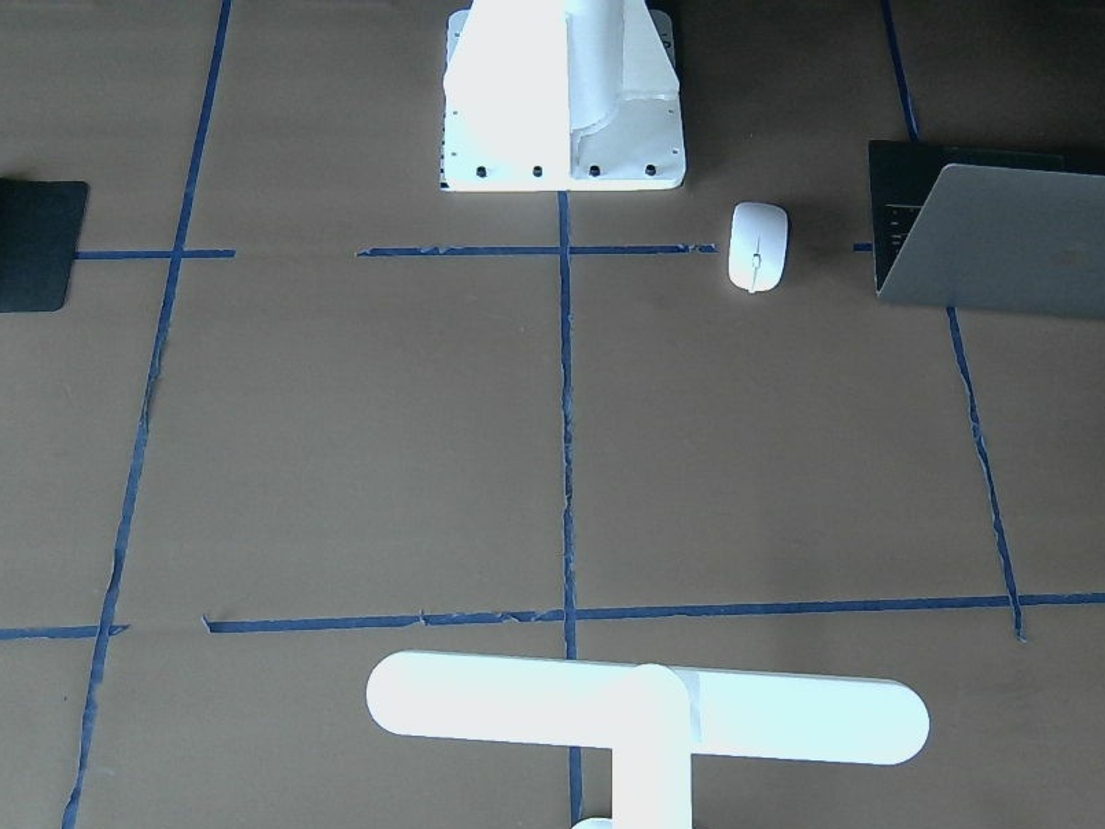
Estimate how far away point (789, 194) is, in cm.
104.3
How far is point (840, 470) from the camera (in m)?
0.907
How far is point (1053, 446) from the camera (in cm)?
92.9
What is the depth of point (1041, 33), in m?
1.164
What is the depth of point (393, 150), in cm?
104.3
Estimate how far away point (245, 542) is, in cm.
85.0
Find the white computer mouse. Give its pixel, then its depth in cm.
(757, 261), 97.3 cm
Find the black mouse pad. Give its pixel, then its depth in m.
(43, 218), 0.983 m
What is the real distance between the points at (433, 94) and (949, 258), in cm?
60.1
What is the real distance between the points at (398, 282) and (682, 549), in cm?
40.7
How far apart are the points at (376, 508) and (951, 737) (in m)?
0.547
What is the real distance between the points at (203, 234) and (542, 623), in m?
0.553
